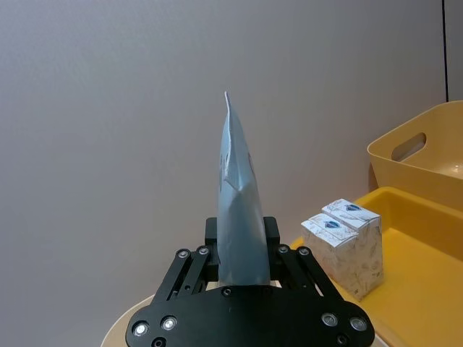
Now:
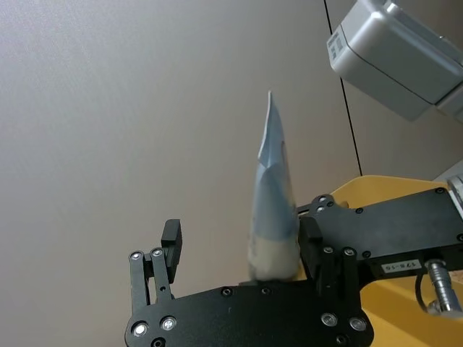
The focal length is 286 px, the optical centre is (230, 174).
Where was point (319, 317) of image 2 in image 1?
on the gripper
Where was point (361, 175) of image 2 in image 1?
[446, 100]
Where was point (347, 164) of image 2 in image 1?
[432, 85]
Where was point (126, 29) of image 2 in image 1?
out of view
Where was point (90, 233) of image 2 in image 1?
[131, 149]
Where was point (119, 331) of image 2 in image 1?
[165, 257]
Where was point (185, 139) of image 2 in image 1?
[238, 42]
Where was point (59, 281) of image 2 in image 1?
[102, 200]
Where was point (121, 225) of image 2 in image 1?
[165, 142]
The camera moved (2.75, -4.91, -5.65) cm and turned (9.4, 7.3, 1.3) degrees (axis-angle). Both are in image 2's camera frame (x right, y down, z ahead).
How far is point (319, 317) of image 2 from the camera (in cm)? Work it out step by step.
Match in image 1: it moves with the camera, so can't triangulate
Depth by eye ~ 12.3 cm
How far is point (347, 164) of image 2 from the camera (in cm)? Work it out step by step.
Match in image 1: (432, 85)
Lens distortion: small
Corrected for the turn = (432, 85) rotated by (-9.4, -7.3, -1.3) degrees = (374, 135)
Disparity in y = 135 - 164 = -29 px
Pixels from centre = 135 - 174 = -39 px
Depth = (focal length * move down - pixels from centre * move ahead) / disparity = (286 * (-4.91) - (-39) * (-5.65)) / (-29) = (-1404.26 - 220.35) / (-29) = -1624.61 / (-29) = 56.0 cm
